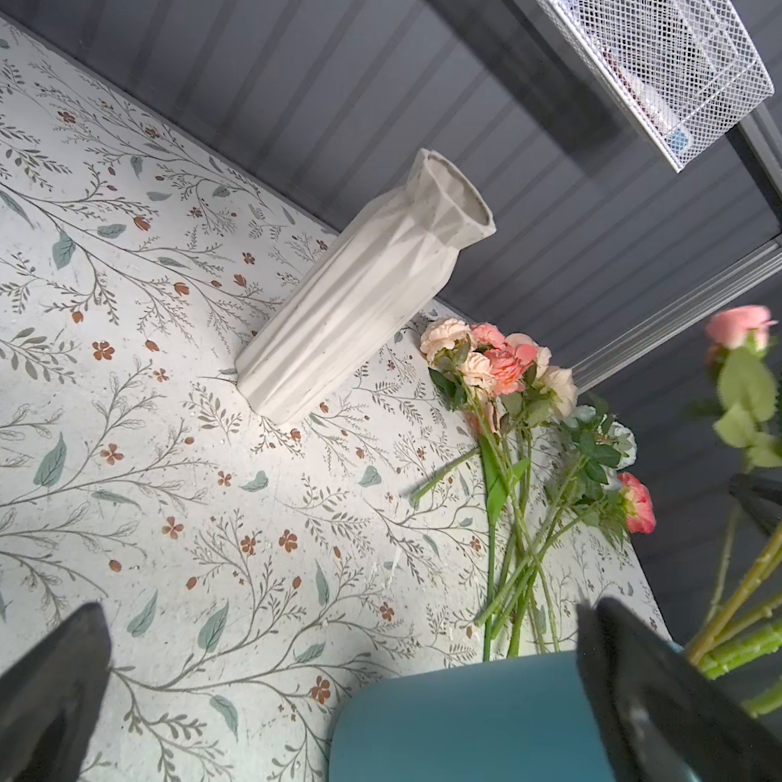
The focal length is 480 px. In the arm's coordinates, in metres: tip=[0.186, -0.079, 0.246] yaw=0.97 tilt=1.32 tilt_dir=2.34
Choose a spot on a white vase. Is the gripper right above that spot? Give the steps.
White vase: at (387, 265)
Where the gripper would land: (35, 777)
Offset right in the picture ≈ 0.078 m
Offset up in the picture ≈ 0.239 m
Picture right, in the arm's axes = (cos(yaw), sin(yaw)) = (cos(0.97), sin(0.97)) = (0.565, 0.825)
Picture up, in the arm's axes = (-sin(yaw), cos(yaw)) = (-0.825, 0.565)
Move = offset right · picture right + offset up · picture up = 0.078 · (0.565, 0.825) + 0.239 · (-0.825, 0.565) = (-0.153, 0.199) m
Goal = tip + move = (0.186, -0.079) + (-0.153, 0.199) = (0.033, 0.120) m
Distance to move = √((-0.153)² + 0.199²) = 0.251 m
Lined up (within 0.02 m)? 0.251 ≥ 0.02, so no
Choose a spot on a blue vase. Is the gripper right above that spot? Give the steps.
Blue vase: at (497, 720)
Where the gripper would land: (35, 777)
Offset right in the picture ≈ 0.173 m
Offset up in the picture ≈ 0.018 m
Picture right, in the arm's axes = (cos(yaw), sin(yaw)) = (cos(0.97), sin(0.97)) = (0.565, 0.825)
Picture up, in the arm's axes = (-sin(yaw), cos(yaw)) = (-0.825, 0.565)
Move = offset right · picture right + offset up · picture up = 0.173 · (0.565, 0.825) + 0.018 · (-0.825, 0.565) = (0.083, 0.153) m
Goal = tip + move = (0.186, -0.079) + (0.083, 0.153) = (0.269, 0.074) m
Distance to move = √(0.083² + 0.153²) = 0.174 m
Lined up (within 0.02 m)? 0.174 ≥ 0.02, so no
